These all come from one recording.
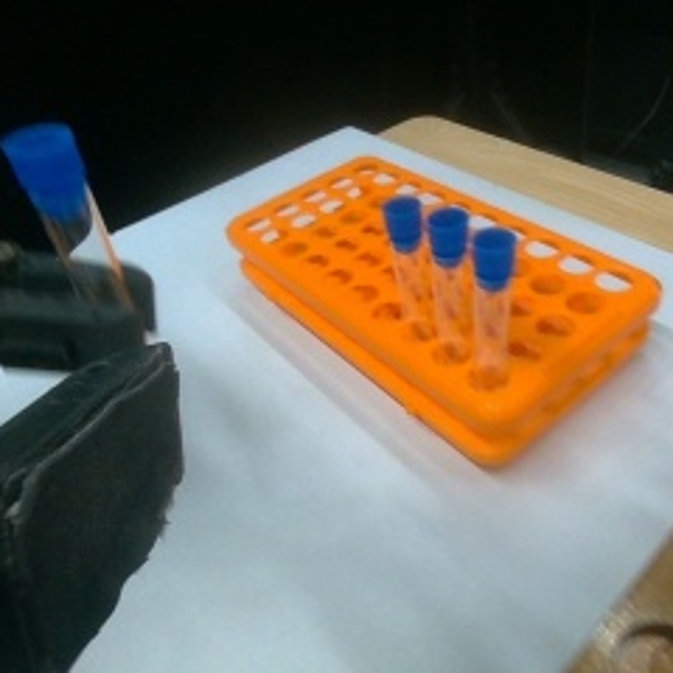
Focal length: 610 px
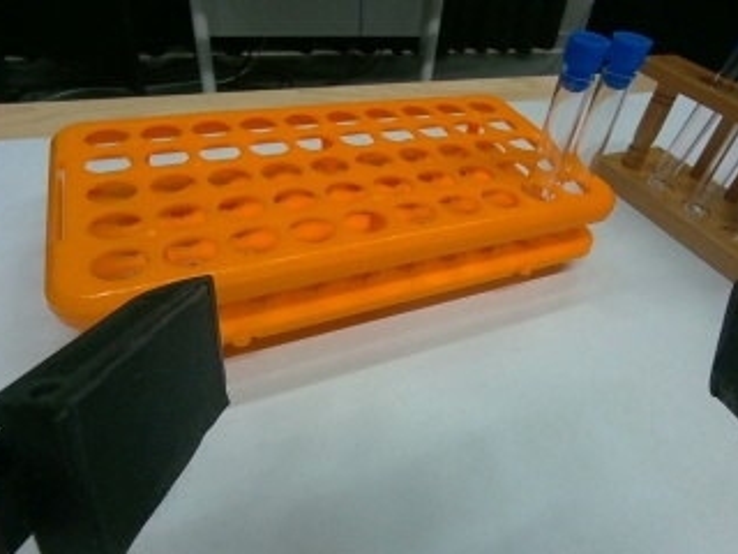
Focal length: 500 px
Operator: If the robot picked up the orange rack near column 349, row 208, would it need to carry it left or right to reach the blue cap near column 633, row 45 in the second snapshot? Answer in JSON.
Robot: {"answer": "right"}
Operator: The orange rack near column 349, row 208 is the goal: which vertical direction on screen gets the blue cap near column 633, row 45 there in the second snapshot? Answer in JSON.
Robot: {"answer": "down"}
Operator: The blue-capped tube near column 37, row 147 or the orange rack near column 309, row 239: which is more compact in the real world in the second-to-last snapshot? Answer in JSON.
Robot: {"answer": "blue-capped tube"}
